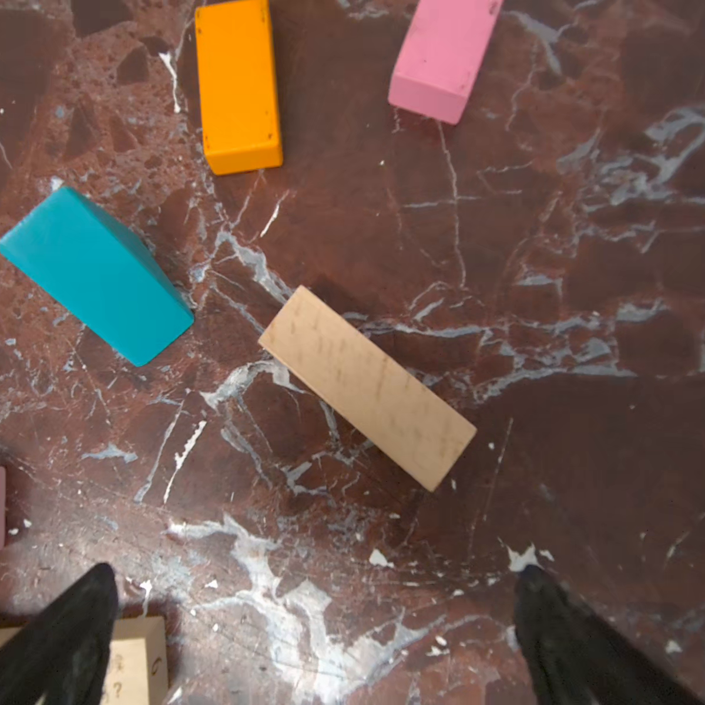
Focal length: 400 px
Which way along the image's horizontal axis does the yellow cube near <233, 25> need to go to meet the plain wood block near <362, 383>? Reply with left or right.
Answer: right
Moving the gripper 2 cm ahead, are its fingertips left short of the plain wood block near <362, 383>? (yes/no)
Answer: yes
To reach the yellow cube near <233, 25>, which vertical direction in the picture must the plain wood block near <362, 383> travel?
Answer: up
